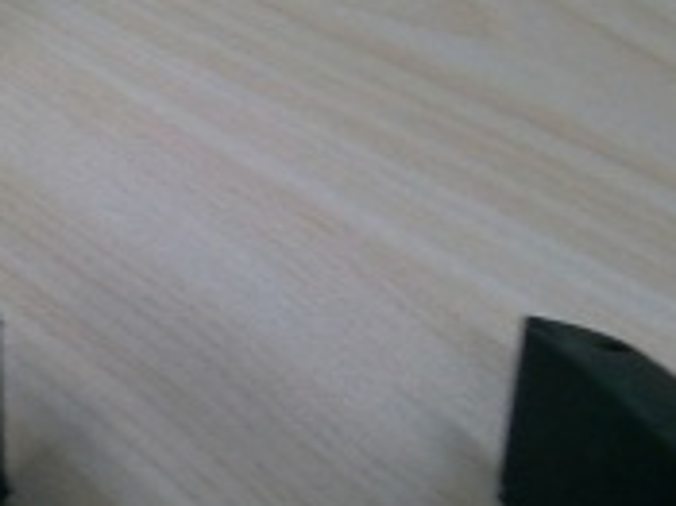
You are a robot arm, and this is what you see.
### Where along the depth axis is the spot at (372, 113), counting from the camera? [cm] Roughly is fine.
About 14 cm.

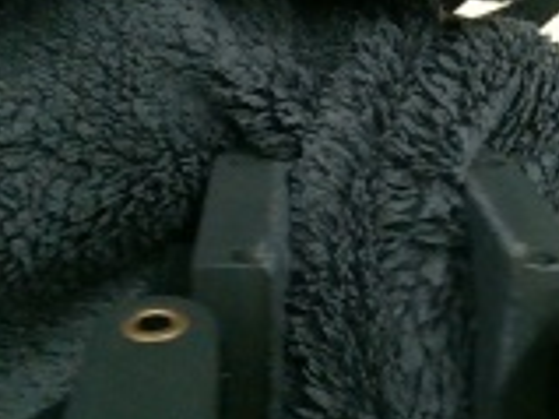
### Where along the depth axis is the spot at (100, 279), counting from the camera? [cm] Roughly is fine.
About 10 cm.

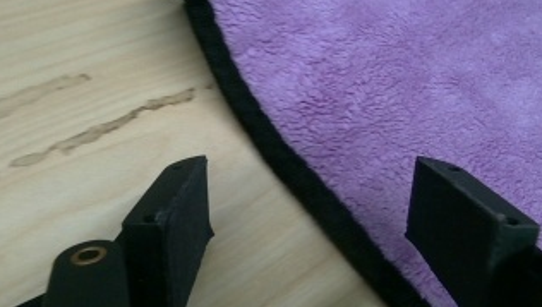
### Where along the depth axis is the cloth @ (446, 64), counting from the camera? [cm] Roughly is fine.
About 16 cm.

